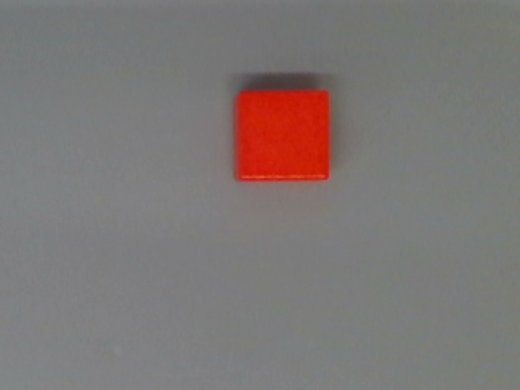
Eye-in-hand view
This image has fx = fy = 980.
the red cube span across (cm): 4
